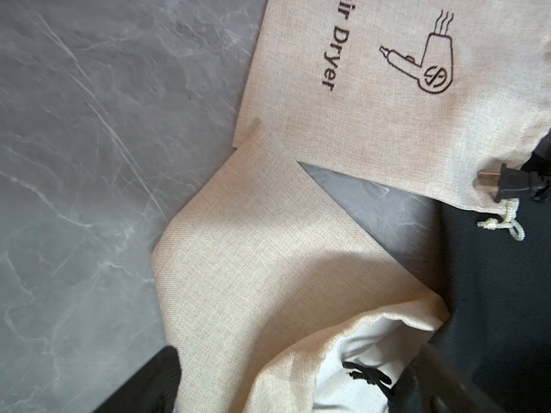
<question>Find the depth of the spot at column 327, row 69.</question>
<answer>about 20.9 cm</answer>
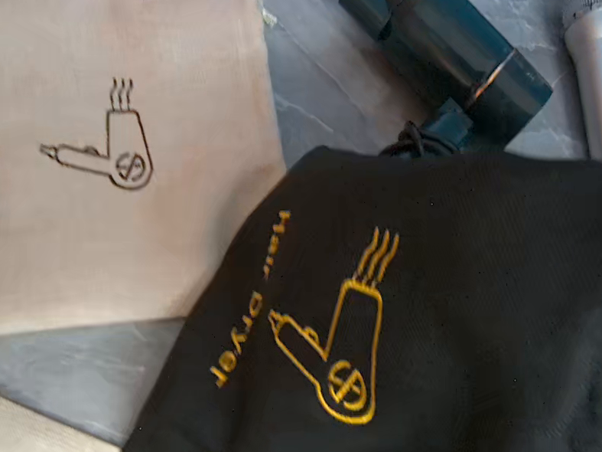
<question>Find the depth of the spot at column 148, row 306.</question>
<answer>about 31.0 cm</answer>
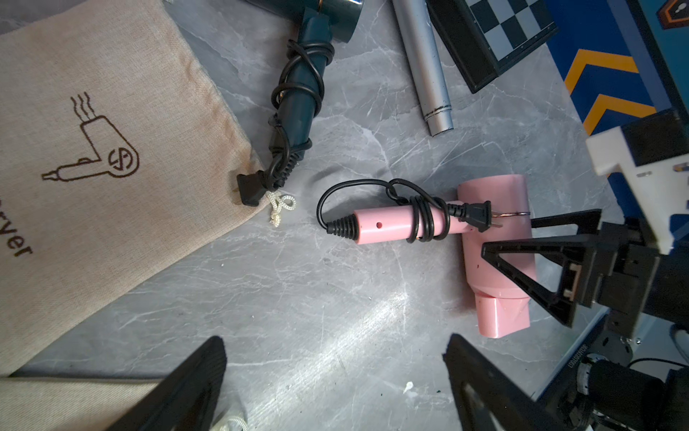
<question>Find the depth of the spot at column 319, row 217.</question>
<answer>about 23.4 cm</answer>
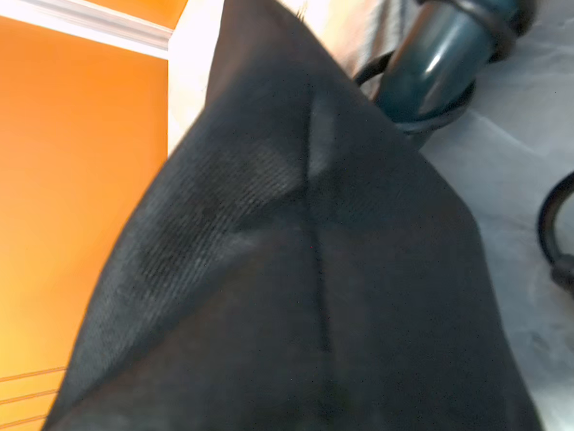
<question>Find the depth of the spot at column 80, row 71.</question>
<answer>about 62.9 cm</answer>
